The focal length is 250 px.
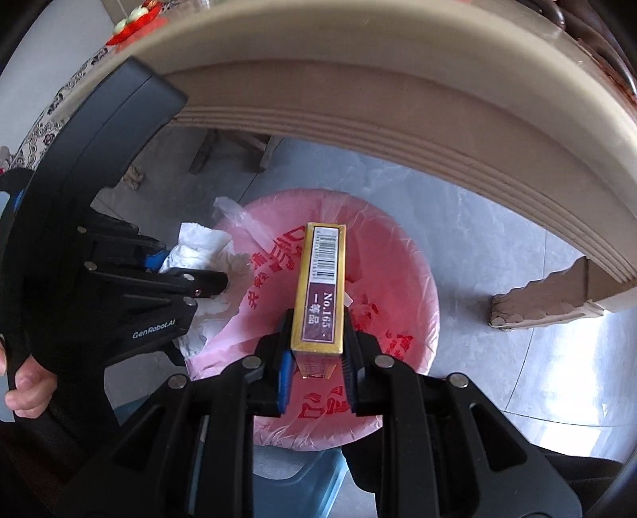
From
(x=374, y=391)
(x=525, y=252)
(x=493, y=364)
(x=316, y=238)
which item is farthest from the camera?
(x=525, y=252)

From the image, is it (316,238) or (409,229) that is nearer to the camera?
(316,238)

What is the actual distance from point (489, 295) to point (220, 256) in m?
0.527

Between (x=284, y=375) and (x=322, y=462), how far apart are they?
0.398 m

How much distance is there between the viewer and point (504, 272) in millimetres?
445

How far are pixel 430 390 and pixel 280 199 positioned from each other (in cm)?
22.8

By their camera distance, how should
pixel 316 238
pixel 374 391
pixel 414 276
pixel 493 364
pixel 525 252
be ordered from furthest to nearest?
pixel 525 252, pixel 493 364, pixel 414 276, pixel 316 238, pixel 374 391

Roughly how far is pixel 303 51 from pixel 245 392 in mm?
137

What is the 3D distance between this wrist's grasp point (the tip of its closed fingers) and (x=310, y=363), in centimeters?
3.4

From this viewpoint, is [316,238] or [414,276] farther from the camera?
[414,276]

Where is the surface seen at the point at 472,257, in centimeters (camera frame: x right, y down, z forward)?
(34.1, 0.2, 46.8)

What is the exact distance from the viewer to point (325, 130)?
0.157m

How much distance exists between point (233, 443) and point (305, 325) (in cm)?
5.1

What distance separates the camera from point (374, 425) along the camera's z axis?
17.0 centimetres

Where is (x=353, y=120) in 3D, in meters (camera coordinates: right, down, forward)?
(0.021, -0.085, 0.136)

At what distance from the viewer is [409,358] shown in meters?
0.205

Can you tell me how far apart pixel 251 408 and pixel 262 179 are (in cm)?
60.6

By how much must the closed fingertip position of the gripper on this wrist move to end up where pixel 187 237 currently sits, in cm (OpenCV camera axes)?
(-9.3, -5.0, 2.4)

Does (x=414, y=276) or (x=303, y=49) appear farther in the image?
(x=414, y=276)

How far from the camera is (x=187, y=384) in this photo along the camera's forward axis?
2.40 inches

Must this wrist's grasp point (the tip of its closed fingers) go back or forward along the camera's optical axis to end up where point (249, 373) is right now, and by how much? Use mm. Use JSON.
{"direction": "back", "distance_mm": 60}

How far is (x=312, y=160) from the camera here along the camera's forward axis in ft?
1.963

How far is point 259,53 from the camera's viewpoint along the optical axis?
0.090 m

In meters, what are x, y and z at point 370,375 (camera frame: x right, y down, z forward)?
(0.017, 0.040, 0.074)

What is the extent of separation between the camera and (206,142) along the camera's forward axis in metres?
0.652

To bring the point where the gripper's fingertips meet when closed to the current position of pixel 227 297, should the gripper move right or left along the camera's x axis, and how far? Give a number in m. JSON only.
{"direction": "left", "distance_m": 0.068}

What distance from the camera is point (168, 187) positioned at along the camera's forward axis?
2.147 ft
